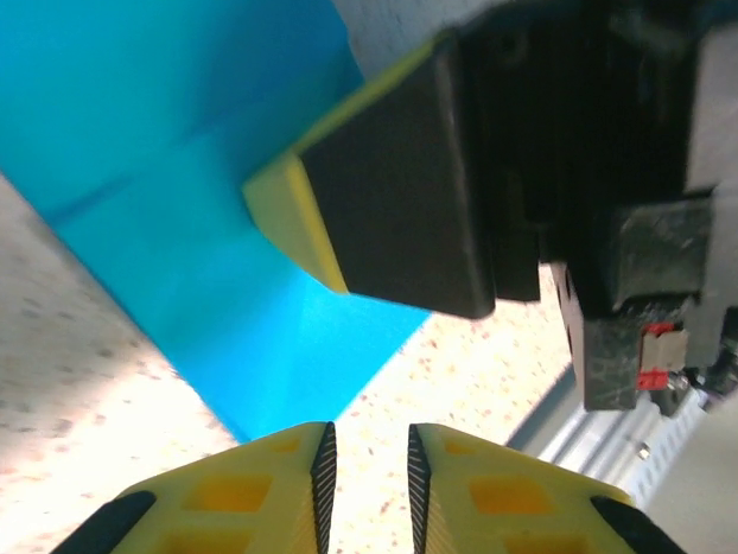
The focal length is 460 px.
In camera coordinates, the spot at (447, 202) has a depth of 9 centimeters.
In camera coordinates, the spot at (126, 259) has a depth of 12 centimeters.
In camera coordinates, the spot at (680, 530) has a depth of 37 centimeters.
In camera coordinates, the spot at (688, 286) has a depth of 7 centimeters.
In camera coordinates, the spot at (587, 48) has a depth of 8 centimeters.
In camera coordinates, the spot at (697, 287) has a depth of 7 centimeters.
